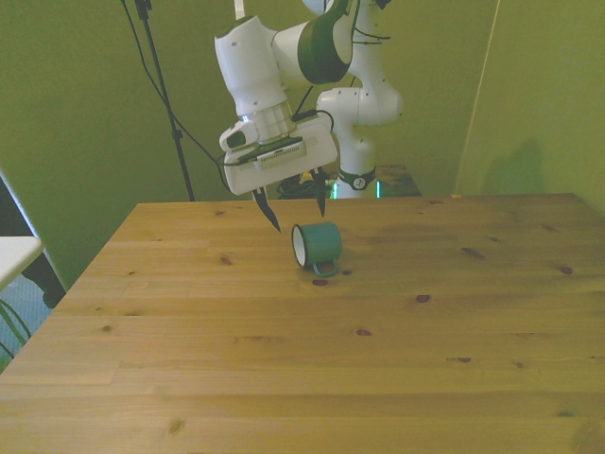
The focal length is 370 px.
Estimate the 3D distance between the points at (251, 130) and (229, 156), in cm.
5.9
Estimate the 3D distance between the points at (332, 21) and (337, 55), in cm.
5.0
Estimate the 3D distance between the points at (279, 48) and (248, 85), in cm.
9.0
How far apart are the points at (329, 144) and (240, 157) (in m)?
0.154
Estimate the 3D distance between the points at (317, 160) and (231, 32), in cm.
23.7
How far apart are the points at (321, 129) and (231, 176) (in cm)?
17.4
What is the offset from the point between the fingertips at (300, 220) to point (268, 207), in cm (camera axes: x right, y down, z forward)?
-5.7, -2.4, -3.3
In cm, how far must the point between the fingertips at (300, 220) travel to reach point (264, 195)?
9.0
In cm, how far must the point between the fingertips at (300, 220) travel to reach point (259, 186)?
10.7
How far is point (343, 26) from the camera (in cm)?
56.8
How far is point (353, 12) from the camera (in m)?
0.620
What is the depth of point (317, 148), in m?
0.636
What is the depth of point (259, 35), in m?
0.543
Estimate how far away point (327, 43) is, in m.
0.546
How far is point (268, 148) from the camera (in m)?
0.612
